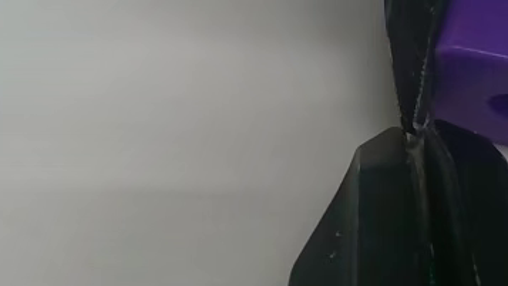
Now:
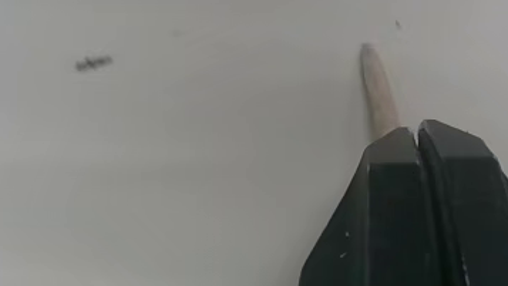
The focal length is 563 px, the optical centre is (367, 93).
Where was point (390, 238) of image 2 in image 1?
on the gripper
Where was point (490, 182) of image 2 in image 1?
on the gripper
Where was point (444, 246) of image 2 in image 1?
on the gripper
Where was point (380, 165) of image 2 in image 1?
on the gripper
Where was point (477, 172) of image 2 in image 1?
on the gripper
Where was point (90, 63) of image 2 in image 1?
out of view
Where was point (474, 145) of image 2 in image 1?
on the gripper
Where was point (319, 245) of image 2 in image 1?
on the gripper
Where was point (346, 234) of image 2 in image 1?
on the gripper
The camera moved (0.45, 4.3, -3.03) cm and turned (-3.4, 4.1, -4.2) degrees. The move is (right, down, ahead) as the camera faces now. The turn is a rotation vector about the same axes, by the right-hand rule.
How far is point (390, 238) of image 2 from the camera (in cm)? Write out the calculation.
In image 1: it moves with the camera, so can't triangulate
Estimated depth: about 6.4 cm
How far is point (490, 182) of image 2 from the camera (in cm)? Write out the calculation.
In image 1: it moves with the camera, so can't triangulate
Estimated depth: about 7.1 cm
